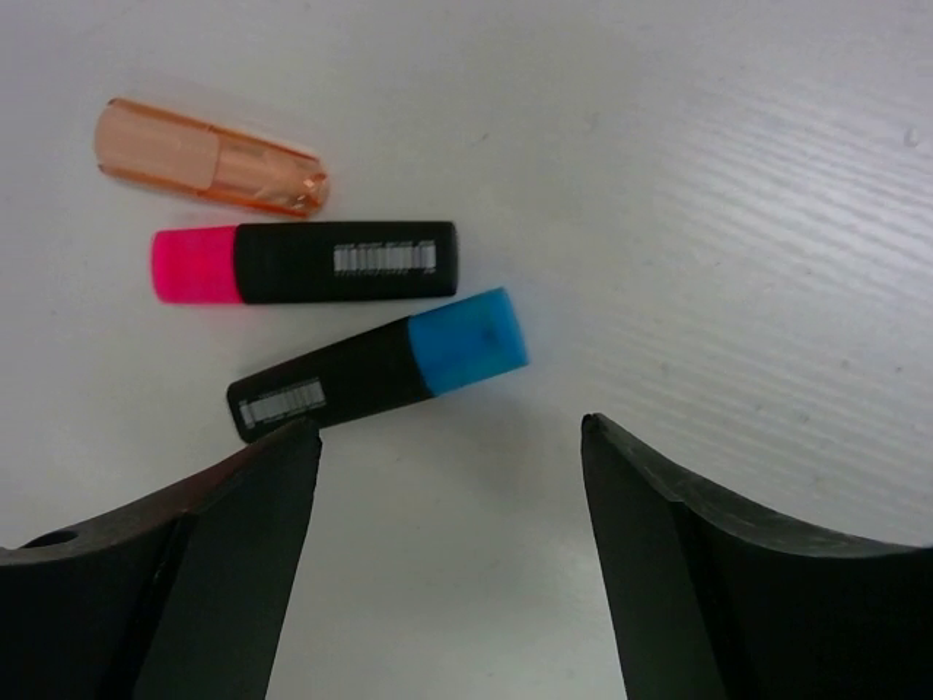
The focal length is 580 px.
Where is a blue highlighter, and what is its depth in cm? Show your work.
Pixel: (382, 362)
Opposite edges: (233, 417), (519, 325)
Size in pixels = √((519 − 233)² + (417 − 325)²) = 300 px
Physical size ≈ 10.3 cm
Depth = focal length × physical size ÷ size in pixels = 580 × 10.3 ÷ 300 = 19.9 cm
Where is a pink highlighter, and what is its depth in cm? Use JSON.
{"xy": [306, 263], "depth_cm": 18.8}
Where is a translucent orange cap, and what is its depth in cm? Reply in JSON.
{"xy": [212, 156], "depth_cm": 19.1}
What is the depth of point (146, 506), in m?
0.089
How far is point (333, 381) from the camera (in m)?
0.188
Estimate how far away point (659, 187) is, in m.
0.176
